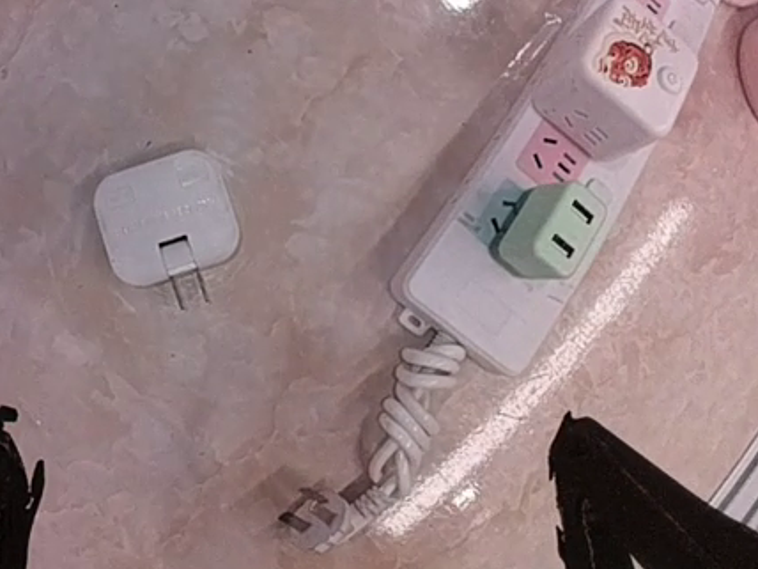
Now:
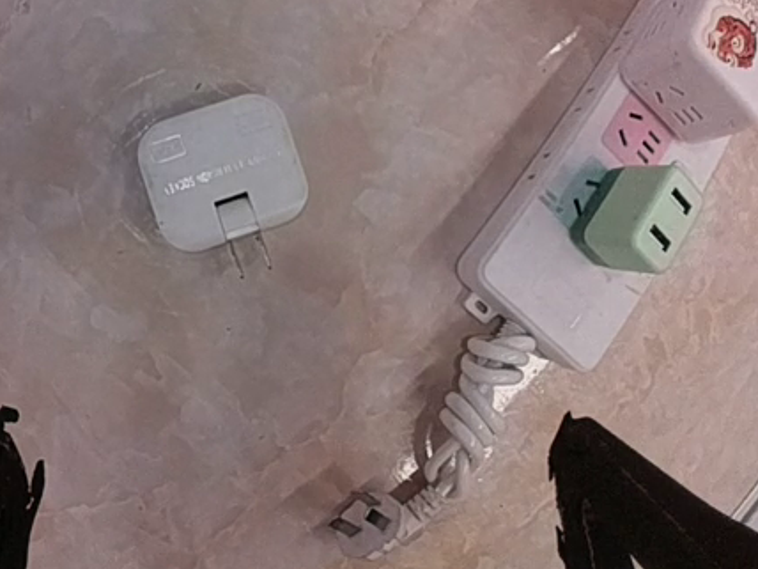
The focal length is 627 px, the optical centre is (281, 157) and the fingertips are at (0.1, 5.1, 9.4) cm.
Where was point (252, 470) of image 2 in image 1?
[194, 483]
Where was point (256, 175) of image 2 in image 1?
[195, 220]
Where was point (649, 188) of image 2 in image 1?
[551, 201]
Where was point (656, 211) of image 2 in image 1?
[557, 222]
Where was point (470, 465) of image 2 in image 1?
[408, 465]
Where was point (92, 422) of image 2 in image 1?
[55, 436]
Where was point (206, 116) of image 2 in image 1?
[152, 169]
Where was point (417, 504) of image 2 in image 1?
[362, 502]
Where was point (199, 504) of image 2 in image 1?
[148, 513]
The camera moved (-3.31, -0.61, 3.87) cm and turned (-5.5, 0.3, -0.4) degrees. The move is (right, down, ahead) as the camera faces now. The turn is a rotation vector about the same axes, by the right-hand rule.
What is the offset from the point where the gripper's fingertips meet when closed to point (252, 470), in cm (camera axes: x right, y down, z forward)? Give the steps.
Match in image 1: (194, 483)
Lens distortion: too large to triangulate
Depth by eye ≈ 26.1 cm
Right of the camera ≈ -1.3 cm
Down from the camera ≈ 14.2 cm
Offset = (right, down, depth) − fingertips = (-1.3, 14.2, 26.1) − (0.1, 5.1, 9.4) = (-1.4, 9.1, 16.7) cm
Is that point where the fingertips would close? no
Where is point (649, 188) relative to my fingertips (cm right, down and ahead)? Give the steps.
Match in image 1: (551, 201)
Lens distortion: too large to triangulate
Depth by eye ≈ 21.4 cm
Right of the camera ≈ 14.2 cm
Down from the camera ≈ 1.2 cm
Offset = (right, down, depth) − fingertips = (14.2, 1.2, 21.4) − (0.1, 5.1, 9.4) = (14.1, -3.9, 12.0) cm
Is that point where the fingertips would close? no
